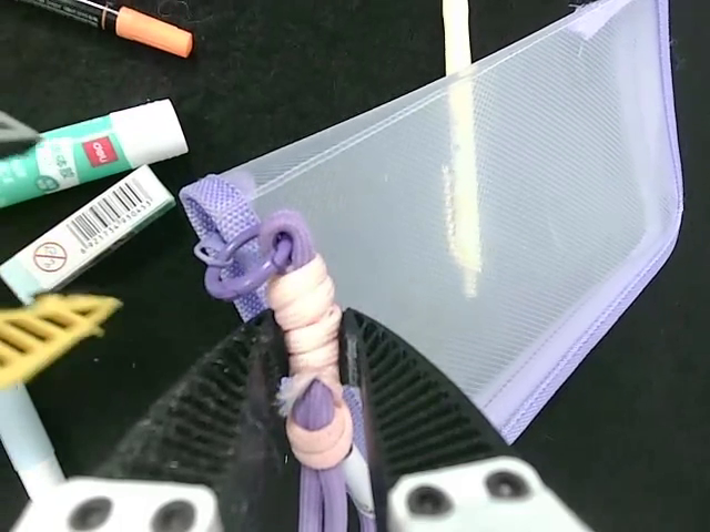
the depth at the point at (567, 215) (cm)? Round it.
24 cm
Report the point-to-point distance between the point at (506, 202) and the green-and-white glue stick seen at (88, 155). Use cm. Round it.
17 cm
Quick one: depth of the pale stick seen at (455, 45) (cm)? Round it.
23 cm
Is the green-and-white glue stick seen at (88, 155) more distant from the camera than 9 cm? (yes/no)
yes
